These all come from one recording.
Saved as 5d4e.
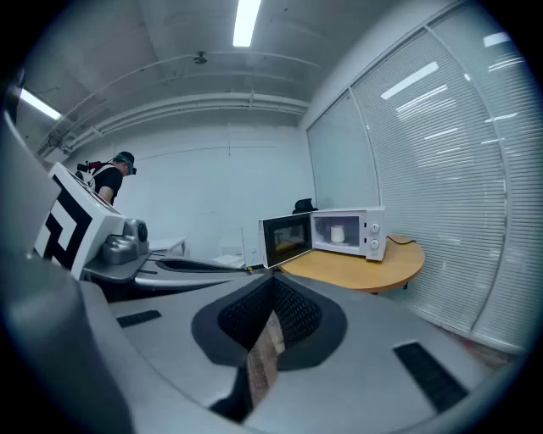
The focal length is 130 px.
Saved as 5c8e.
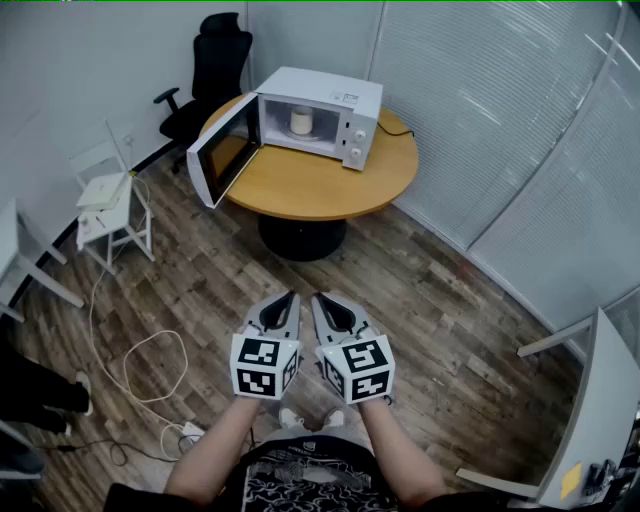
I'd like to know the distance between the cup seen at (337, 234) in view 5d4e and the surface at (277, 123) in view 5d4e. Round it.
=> 2.6 meters.
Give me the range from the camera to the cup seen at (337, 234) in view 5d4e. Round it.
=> 0.8 meters.
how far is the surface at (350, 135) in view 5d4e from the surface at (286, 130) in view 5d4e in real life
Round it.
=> 1.5 meters.
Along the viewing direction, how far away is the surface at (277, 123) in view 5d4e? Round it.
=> 2.3 meters.
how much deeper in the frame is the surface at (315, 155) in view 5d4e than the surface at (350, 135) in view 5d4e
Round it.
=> 0.8 meters.
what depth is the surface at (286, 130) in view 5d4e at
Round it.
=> 2.4 meters.
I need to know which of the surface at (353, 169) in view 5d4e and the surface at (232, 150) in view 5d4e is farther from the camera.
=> The surface at (232, 150) in view 5d4e.
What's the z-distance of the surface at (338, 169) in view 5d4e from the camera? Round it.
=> 1.6 meters.
